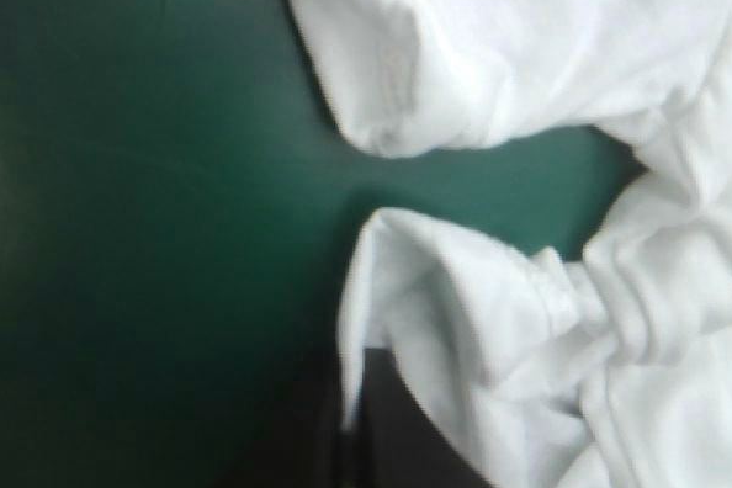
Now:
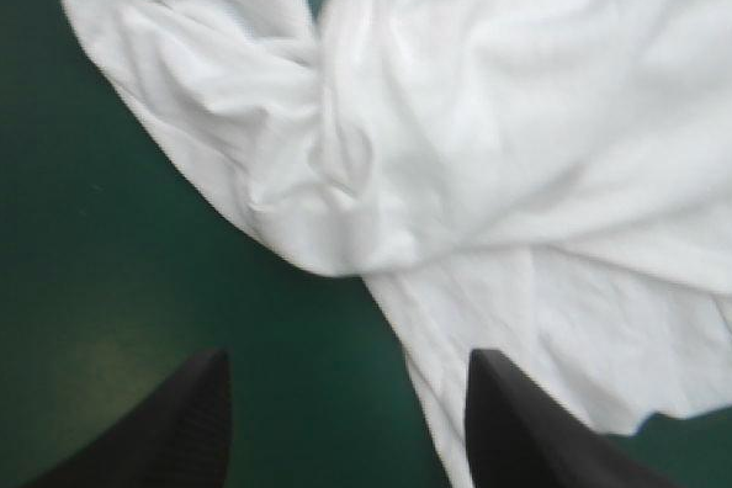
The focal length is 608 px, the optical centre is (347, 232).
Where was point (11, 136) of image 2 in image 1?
out of view
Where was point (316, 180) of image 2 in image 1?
out of view
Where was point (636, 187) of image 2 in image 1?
out of view
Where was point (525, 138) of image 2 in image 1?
out of view
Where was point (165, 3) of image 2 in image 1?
out of view
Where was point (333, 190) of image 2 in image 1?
out of view
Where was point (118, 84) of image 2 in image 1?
out of view
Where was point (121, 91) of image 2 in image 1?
out of view
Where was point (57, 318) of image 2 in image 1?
out of view
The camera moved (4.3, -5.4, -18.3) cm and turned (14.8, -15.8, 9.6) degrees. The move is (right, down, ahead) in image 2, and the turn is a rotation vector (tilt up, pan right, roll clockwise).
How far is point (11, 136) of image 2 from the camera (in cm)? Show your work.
Match in image 1: out of view, so can't triangulate
Depth by eye ≈ 28.8 cm
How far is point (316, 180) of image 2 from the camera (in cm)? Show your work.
Match in image 1: out of view, so can't triangulate
Depth by eye ≈ 28.0 cm
